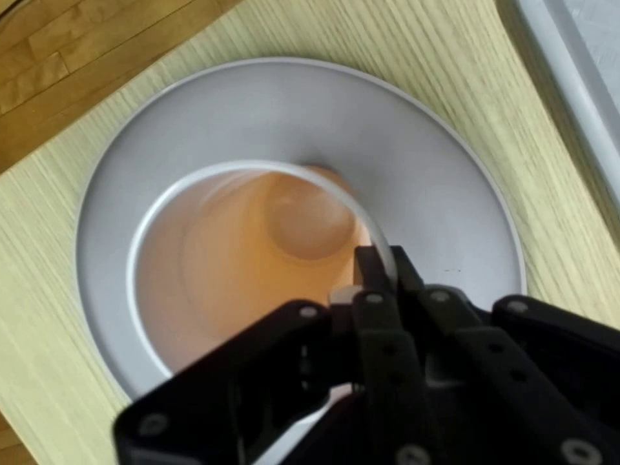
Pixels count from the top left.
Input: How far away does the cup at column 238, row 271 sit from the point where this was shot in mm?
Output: About 231 mm.
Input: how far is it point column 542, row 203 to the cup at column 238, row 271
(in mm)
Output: I'd say 160 mm.
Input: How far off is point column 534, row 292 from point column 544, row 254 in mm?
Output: 22 mm
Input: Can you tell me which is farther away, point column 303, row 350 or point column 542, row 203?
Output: Point column 542, row 203 is further away.
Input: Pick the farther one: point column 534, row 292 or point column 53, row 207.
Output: The farther one is point column 53, row 207.
